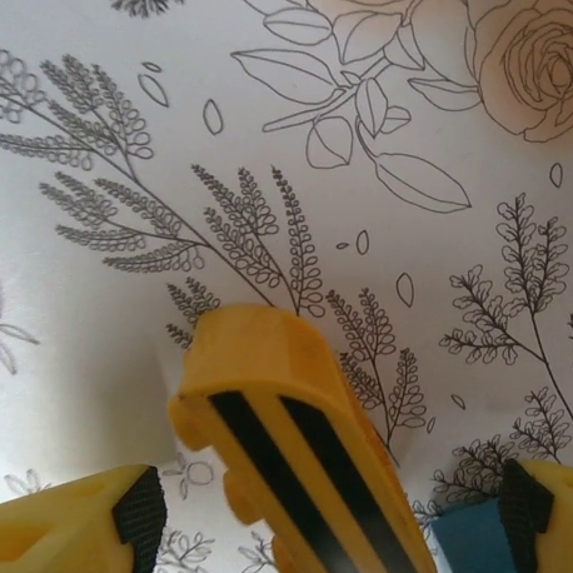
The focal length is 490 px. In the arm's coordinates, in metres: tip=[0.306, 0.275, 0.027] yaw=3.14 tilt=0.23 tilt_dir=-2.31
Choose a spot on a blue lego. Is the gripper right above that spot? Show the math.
Blue lego: at (473, 551)
Going straight down, the gripper lands at: (332, 486)
Gap right in the image ≈ 0.029 m
Gap up in the image ≈ -0.018 m
Image right, in the arm's axes = (cos(yaw), sin(yaw)) = (cos(3.14), sin(3.14)) = (-1.000, 0.002)
Image up, in the arm's axes = (-sin(yaw), cos(yaw)) = (-0.002, -1.000)
Move = gap right * image right + gap up * image up = 0.029 * (-1.000, 0.002) + (-0.018) * (-0.002, -1.000) = (-0.029, 0.018) m
New position = tip + move = (0.306, 0.275) + (-0.029, 0.018) = (0.277, 0.293) m
Distance to move = sqrt((-0.029)^2 + 0.018^2) = 0.034 m
Lined up (within 0.02 m)? 0.034 >= 0.02, so no
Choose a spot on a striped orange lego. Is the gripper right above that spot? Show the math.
Striped orange lego: at (297, 451)
Going straight down, the gripper lands at: (332, 486)
Gap right in the image ≈ -0.008 m
Gap up in the image ≈ 0.020 m
Image right, in the arm's axes = (cos(yaw), sin(yaw)) = (cos(3.14), sin(3.14)) = (-1.000, 0.002)
Image up, in the arm's axes = (-sin(yaw), cos(yaw)) = (-0.002, -1.000)
Move = gap right * image right + gap up * image up = -0.008 * (-1.000, 0.002) + 0.020 * (-0.002, -1.000) = (0.008, -0.020) m
New position = tip + move = (0.306, 0.275) + (0.008, -0.020) = (0.314, 0.255) m
Distance to move = sqrt(0.008^2 + (-0.020)^2) = 0.022 m
Lined up (within 0.02 m)? 0.022 >= 0.02, so no
